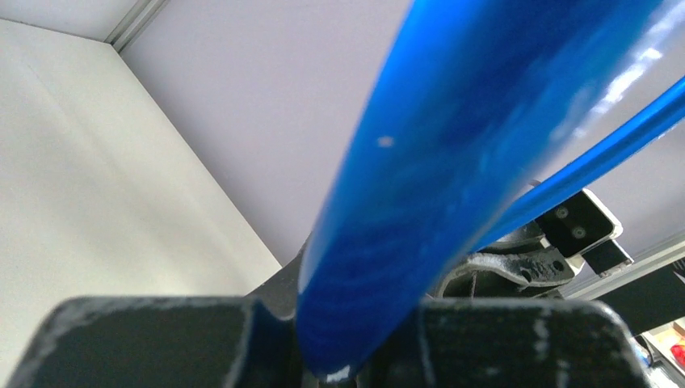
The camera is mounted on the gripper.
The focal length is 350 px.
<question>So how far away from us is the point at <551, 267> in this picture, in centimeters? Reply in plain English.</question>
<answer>In camera coordinates, the point at <551, 267> has a depth of 21.2 centimeters.</answer>
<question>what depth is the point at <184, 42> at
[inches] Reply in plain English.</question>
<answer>The depth of the point at <184, 42> is 29.9 inches.</answer>
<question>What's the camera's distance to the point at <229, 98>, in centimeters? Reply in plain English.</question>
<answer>From the lens, the point at <229, 98> is about 77.2 centimeters away.</answer>
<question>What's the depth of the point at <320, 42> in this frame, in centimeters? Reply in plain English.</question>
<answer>The point at <320, 42> sits 71.0 centimeters from the camera.</answer>
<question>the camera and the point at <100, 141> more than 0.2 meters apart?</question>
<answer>Yes.</answer>
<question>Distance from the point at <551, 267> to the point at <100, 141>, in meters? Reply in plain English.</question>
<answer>Taking depth into account, the point at <100, 141> and the point at <551, 267> are 0.657 meters apart.</answer>
